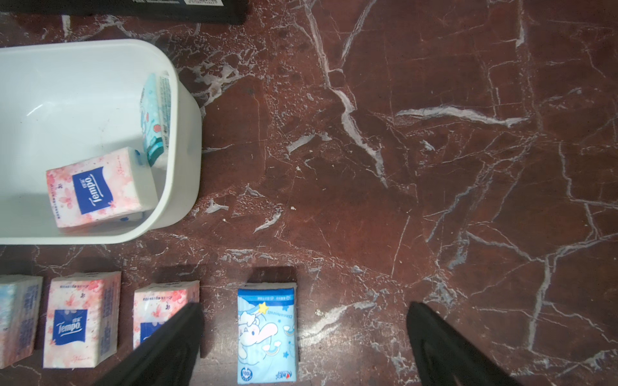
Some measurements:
[request] If you kept only the pixel columns with index below width / 2, would the pink packet at [97, 190] still be visible?
[reply] yes
[request] Which direction, right or left, would you tug the white storage box at [180, 133] to get it nearer the middle of the image?
[reply] right
[request] To drag the pink packet at [97, 190] toward the centre of the photo, which way should it be pulled, right or left?
[reply] right
[request] If this image were projected onto a see-through screen, is the white storage box at [180, 133] on the left or right for viewers on the projector's side?
[reply] left
